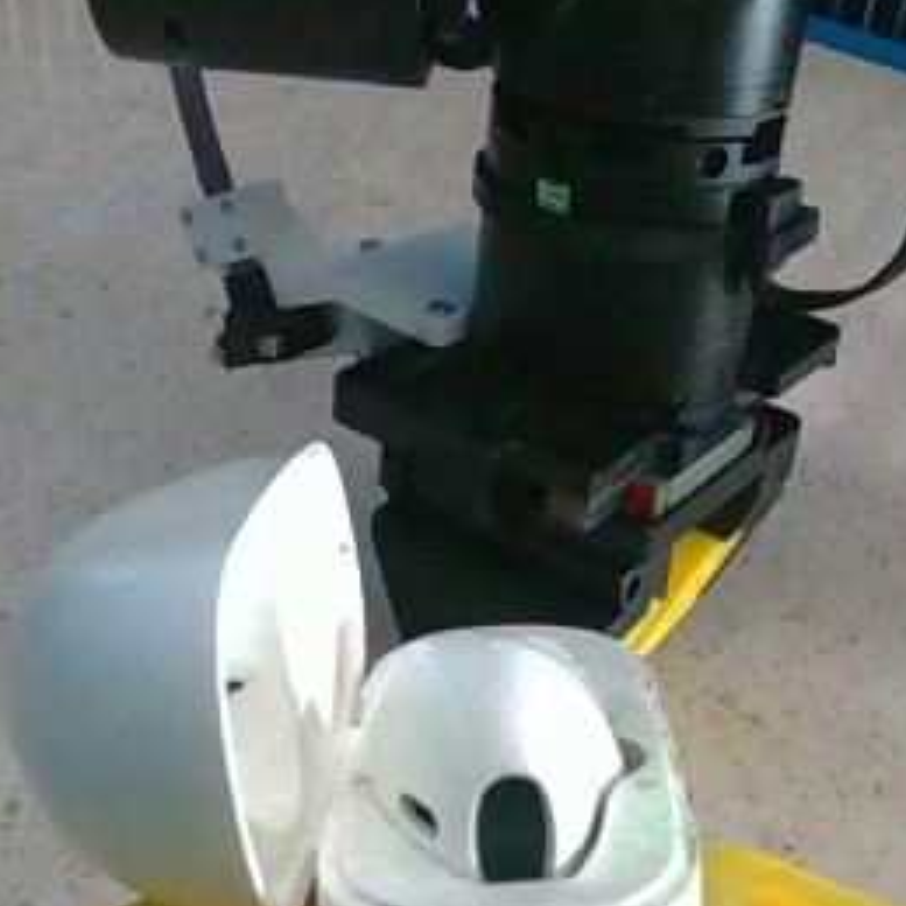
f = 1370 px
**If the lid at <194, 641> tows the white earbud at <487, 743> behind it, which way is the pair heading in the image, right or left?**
left

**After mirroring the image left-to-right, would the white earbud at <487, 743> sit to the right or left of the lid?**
left

